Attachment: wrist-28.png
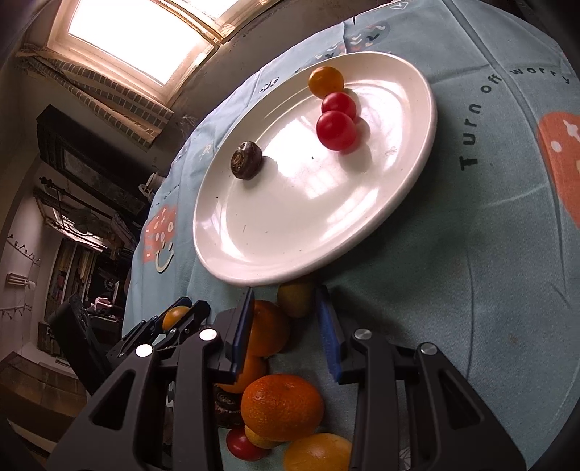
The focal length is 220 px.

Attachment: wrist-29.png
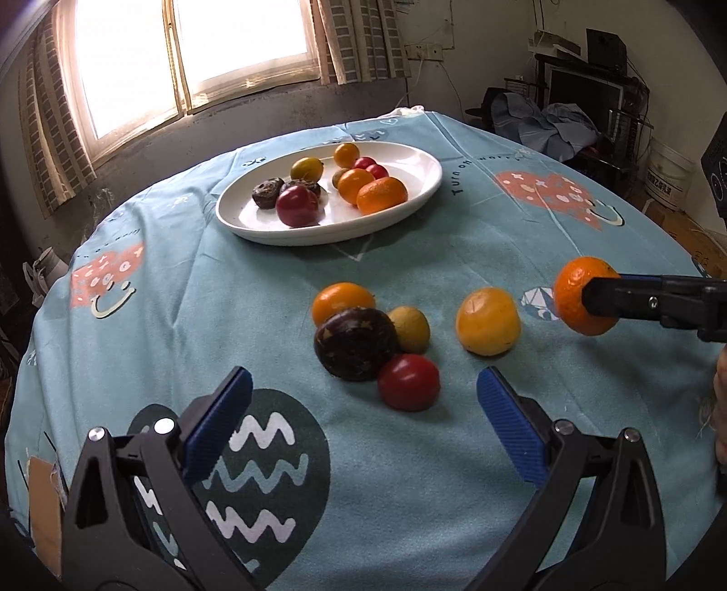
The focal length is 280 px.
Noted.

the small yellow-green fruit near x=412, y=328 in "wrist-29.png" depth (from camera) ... 15 cm
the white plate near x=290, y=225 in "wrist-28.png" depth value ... 17 cm
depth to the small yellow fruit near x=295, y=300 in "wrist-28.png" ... 13 cm
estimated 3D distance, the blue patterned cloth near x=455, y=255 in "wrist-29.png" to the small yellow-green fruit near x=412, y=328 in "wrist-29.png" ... 9 cm
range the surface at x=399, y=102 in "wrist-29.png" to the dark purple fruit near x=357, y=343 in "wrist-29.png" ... 112 cm
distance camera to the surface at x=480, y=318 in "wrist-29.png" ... 14 cm
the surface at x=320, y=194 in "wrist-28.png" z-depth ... 16 cm
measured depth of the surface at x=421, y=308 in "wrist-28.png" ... 9 cm
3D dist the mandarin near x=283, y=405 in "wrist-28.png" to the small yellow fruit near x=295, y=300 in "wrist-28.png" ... 6 cm
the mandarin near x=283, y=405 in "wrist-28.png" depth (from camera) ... 8 cm
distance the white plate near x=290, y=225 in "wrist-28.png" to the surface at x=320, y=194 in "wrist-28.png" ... 3 cm
